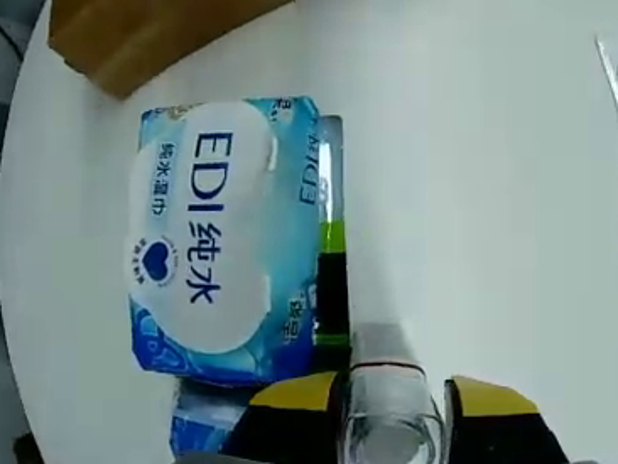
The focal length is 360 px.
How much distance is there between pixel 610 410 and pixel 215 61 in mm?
382

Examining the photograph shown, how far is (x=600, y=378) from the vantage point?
17.0 cm

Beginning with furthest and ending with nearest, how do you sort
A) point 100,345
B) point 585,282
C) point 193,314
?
point 100,345 > point 585,282 > point 193,314

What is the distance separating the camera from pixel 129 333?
0.22 meters

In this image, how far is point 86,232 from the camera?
9.25 inches

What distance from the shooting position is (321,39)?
0.21 metres

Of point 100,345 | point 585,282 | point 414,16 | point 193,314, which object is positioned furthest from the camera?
point 100,345

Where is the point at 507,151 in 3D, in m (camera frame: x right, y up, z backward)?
(0.120, 0.050, -0.191)

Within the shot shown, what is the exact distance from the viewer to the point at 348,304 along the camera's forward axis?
20.1cm

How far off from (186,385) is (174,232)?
0.331 feet

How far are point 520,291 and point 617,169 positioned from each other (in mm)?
117

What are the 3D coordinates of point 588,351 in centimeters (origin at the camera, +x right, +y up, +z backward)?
(17.8, -8.5, -17.3)

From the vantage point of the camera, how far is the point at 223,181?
0.15 metres

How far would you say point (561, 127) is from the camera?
7.27 inches

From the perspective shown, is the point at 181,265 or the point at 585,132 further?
the point at 585,132

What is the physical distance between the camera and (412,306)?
0.20 m

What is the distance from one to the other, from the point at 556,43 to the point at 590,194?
0.12 metres

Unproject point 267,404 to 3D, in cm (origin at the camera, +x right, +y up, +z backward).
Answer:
(-1.3, -4.5, -8.7)

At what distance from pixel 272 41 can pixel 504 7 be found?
0.17 m

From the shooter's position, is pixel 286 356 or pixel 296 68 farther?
pixel 296 68

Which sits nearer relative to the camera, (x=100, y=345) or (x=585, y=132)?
(x=585, y=132)

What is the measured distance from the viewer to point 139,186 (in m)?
0.16
